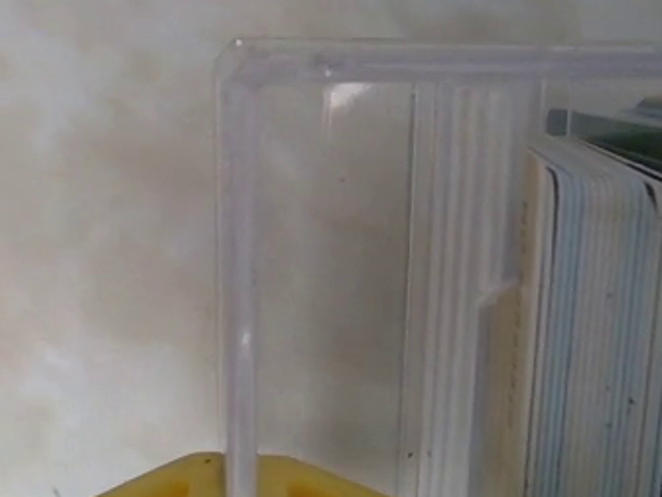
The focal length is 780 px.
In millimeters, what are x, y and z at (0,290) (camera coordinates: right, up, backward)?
(-77, -10, -173)

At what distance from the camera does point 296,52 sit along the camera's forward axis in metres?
0.186

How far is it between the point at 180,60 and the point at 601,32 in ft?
0.352

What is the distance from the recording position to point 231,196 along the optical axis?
7.24 inches

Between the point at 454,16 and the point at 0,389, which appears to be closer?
the point at 0,389

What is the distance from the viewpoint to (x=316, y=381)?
190 mm

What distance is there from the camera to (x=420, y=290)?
19.2 centimetres

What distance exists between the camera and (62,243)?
17.6cm

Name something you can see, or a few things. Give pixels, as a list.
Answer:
- credit cards (631,373)
- clear tray (241,235)

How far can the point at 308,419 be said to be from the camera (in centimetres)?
19.0

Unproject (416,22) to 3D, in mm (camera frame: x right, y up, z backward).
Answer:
(21, 56, -193)

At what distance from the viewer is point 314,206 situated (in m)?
0.189

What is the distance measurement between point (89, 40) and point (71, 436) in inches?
3.68

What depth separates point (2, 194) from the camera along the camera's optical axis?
0.173 metres

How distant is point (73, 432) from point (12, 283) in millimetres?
38

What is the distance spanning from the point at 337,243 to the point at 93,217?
0.059 m
